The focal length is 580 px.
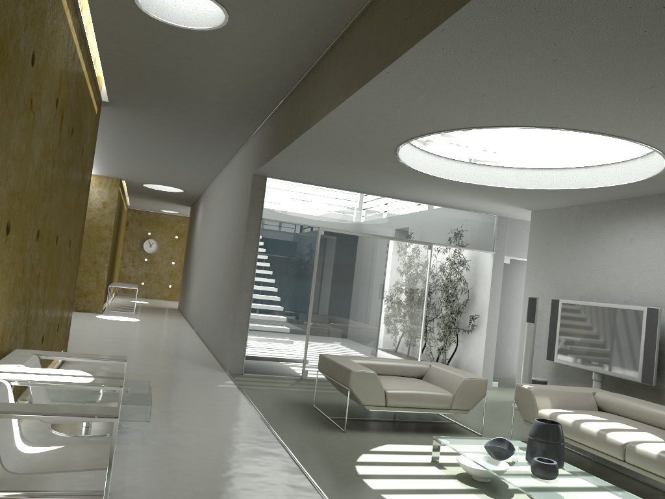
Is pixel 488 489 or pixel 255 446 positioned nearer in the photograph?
pixel 488 489

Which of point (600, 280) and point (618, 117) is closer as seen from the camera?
point (618, 117)

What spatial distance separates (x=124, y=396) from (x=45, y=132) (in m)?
2.03

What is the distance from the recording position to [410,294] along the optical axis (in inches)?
335

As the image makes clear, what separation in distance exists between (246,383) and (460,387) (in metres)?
2.78

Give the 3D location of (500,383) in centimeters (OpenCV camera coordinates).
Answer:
(269, 215, 922)

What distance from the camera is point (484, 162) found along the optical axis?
6.77 m

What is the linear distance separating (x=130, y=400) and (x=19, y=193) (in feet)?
5.68

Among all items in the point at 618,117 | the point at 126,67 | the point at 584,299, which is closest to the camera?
the point at 618,117

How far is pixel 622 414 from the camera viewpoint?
5.33m

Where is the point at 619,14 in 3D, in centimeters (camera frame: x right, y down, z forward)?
(130, -107, 262)

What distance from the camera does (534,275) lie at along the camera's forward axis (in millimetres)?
8023

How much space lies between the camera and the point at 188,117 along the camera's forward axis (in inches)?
298

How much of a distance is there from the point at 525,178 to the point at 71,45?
4.89m

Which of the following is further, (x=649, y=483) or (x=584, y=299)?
(x=584, y=299)

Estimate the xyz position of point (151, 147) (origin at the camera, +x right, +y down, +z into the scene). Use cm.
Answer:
(-309, -174, 985)

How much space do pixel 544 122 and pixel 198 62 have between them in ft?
10.6

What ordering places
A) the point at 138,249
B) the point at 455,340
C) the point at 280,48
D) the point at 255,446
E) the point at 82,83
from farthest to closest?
the point at 138,249 > the point at 455,340 > the point at 82,83 > the point at 280,48 > the point at 255,446

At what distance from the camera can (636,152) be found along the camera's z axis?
571cm

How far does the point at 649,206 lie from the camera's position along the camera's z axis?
6323mm

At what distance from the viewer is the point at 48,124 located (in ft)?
13.4

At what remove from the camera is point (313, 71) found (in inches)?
209

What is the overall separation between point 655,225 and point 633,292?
2.52 feet
